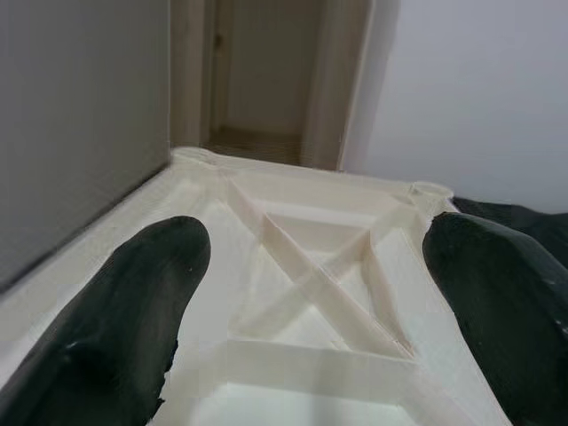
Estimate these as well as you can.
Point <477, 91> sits 55.3 cm from the camera.
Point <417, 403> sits 17.6 cm from the camera.
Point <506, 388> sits 6.8 cm from the camera.
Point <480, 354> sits 7.5 cm from the camera.
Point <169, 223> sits 8.8 cm from the camera.
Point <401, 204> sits 41.7 cm from the camera.
